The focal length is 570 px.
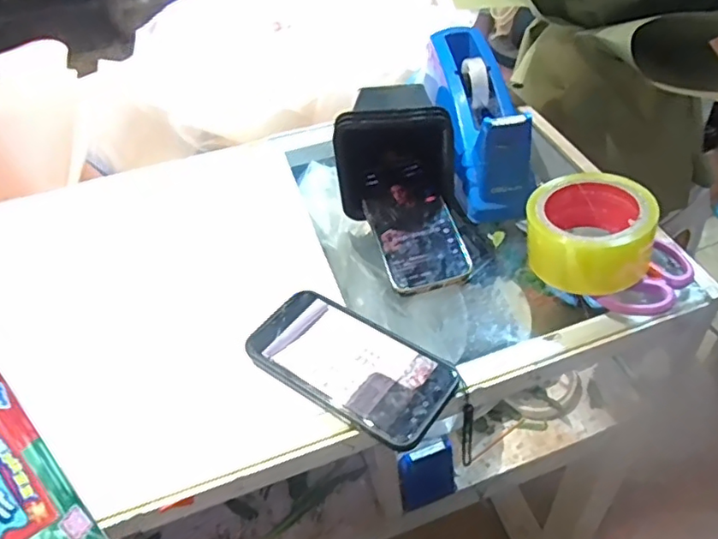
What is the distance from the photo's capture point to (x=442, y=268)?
1.590ft

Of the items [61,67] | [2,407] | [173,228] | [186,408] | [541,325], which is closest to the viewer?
[2,407]

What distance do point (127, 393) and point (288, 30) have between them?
697 millimetres

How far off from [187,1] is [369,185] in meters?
0.687

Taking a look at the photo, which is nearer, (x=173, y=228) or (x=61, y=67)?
(x=173, y=228)

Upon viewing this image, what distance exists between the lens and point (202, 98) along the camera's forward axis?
2.911 feet

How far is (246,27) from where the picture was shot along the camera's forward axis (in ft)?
3.214

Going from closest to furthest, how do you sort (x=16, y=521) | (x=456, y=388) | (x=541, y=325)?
(x=16, y=521) < (x=456, y=388) < (x=541, y=325)

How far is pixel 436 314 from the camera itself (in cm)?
51.8

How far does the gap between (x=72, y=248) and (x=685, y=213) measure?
0.896m

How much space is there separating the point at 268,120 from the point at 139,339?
0.447 metres

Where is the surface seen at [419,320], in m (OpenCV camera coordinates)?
(0.057, 0.046, 0.522)

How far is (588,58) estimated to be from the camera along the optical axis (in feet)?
2.343

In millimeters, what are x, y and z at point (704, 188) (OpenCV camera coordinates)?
(551, -129, 859)

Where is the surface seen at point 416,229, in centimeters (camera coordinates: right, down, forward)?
(5.3, -3.6, 51.6)

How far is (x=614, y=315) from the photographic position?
17.52 inches

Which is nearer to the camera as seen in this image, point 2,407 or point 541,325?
point 2,407

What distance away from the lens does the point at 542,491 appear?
40.51 inches

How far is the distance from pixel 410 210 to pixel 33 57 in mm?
682

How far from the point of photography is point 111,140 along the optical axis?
3.927 ft

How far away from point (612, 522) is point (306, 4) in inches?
39.47

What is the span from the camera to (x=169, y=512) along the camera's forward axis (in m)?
0.396
